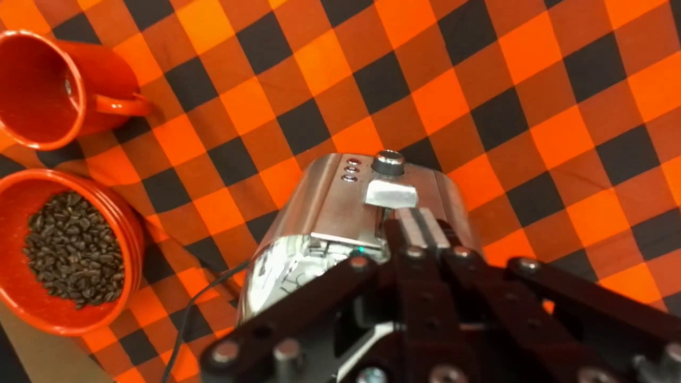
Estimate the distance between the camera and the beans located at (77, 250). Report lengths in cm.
I'd say 39.1 centimeters.

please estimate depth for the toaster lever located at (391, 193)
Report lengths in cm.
It's about 22.8 centimeters away.

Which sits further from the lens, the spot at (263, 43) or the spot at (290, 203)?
The farther one is the spot at (263, 43).

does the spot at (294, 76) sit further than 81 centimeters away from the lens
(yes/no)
No.

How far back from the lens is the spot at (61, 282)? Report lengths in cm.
Close to 40.2 centimeters.

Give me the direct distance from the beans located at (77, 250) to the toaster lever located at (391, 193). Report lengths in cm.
It comes to 34.0 centimeters.

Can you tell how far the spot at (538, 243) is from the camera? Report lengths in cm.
Depth: 36.4 centimeters.

